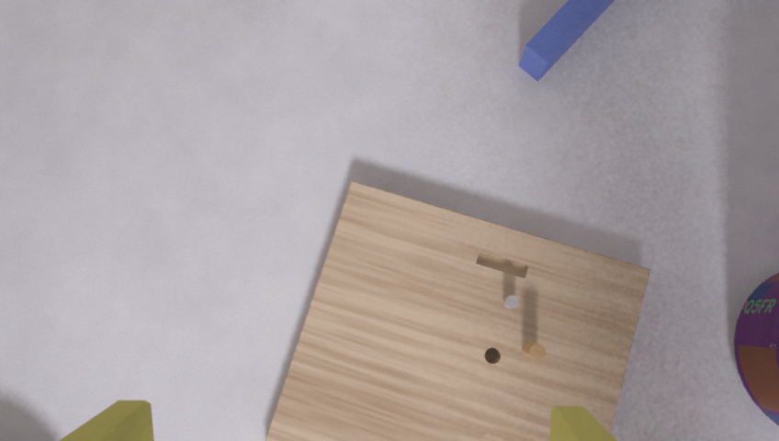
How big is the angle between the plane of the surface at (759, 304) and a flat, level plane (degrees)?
90 deg
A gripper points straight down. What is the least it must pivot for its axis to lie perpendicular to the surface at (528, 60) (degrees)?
90 deg
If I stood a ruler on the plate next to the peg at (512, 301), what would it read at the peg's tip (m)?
0.01 m
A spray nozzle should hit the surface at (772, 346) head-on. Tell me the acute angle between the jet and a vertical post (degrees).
90 deg
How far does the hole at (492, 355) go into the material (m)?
0.01 m
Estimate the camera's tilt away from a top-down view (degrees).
10 deg
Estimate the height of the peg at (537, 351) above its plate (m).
0.02 m
